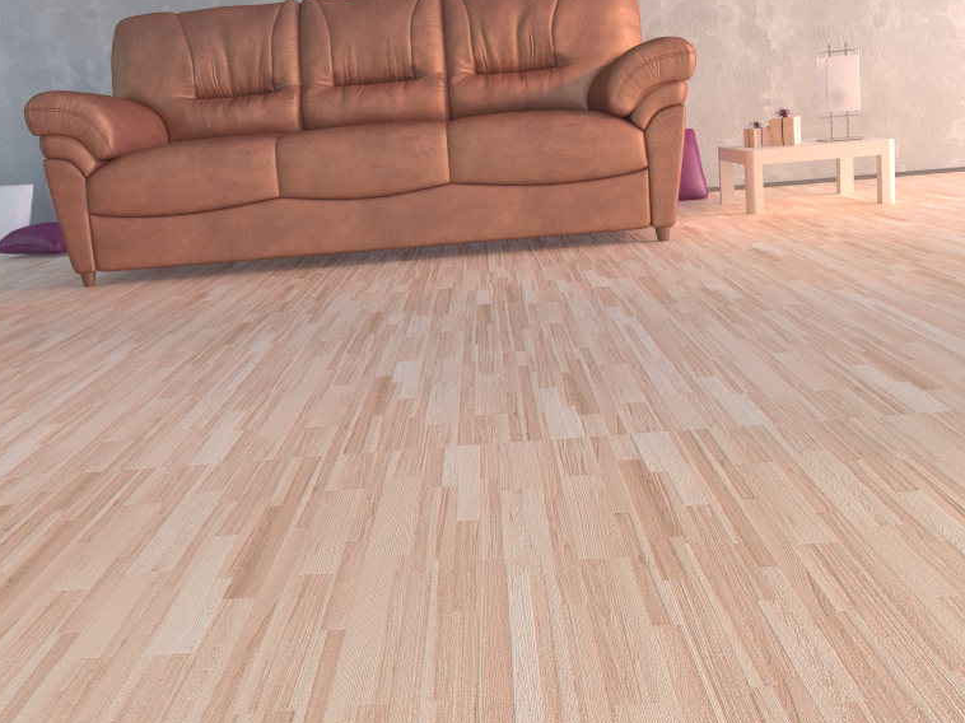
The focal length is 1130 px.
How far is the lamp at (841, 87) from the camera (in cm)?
440.2
